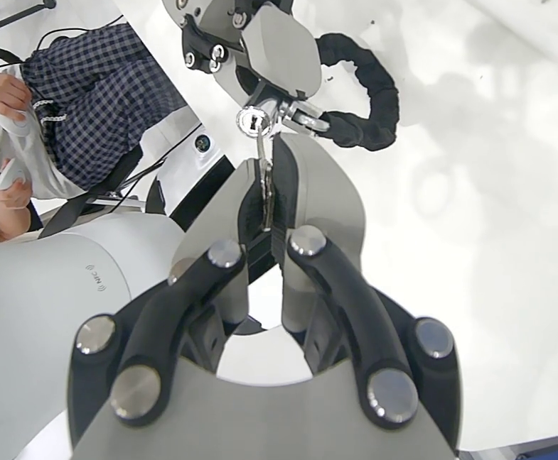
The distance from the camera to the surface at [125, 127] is 31 in.
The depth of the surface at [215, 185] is 38 in.
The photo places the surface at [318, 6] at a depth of 15 in.
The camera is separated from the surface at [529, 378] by 17 in.
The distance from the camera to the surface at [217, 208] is 4 in.
